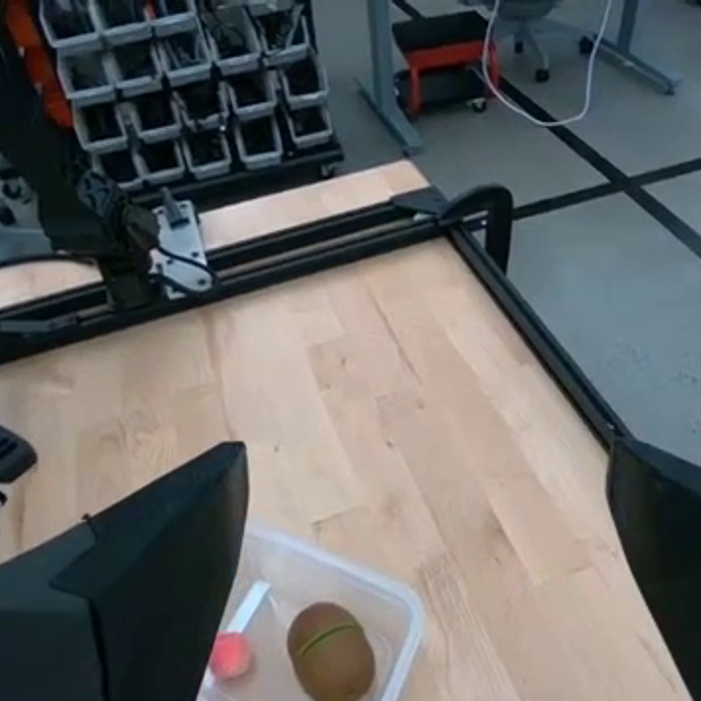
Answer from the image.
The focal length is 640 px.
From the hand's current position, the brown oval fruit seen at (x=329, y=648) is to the left.
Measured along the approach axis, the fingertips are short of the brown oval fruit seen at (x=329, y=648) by 9 in.
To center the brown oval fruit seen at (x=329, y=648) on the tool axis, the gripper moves 1 in left and 10 in down.
